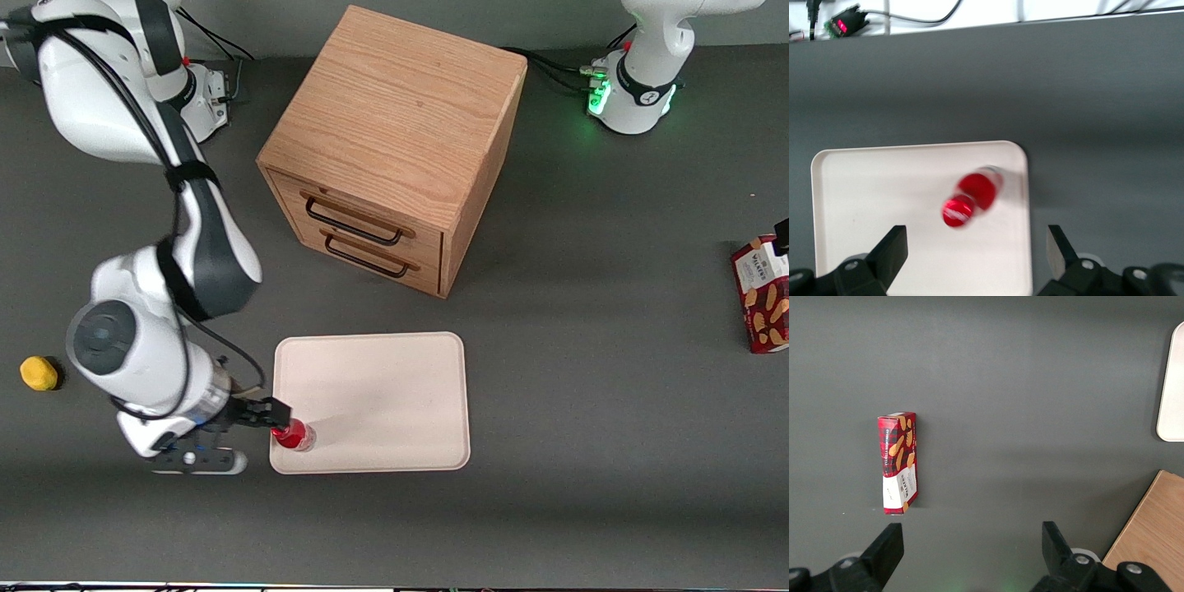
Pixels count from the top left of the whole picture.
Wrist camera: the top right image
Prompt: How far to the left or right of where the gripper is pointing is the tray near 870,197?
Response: 20.0 cm to the left, approximately.

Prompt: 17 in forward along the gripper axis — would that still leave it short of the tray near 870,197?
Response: No.

